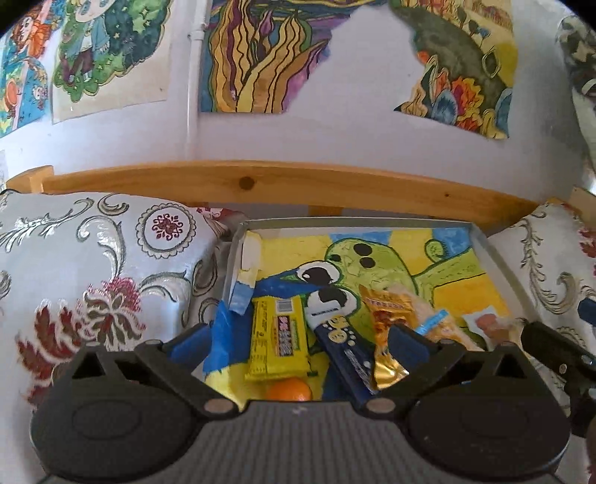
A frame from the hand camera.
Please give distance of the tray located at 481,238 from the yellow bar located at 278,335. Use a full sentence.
The Euclidean distance from the tray located at 481,238 to the yellow bar located at 278,335 measures 325 mm.
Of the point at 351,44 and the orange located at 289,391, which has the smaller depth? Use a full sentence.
In this photo, of the point at 351,44 and the orange located at 289,391, the one closer to the camera is the orange located at 289,391.
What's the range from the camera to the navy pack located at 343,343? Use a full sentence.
Judging by eye, the navy pack located at 343,343 is 231 mm from the camera.
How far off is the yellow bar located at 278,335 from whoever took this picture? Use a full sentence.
Measured from the camera, the yellow bar located at 278,335 is 241 mm away.
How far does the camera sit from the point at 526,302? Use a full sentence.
From the viewpoint of this photo, the point at 526,302 is 251 mm away.
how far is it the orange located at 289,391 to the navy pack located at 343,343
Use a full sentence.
The orange located at 289,391 and the navy pack located at 343,343 are 67 mm apart.
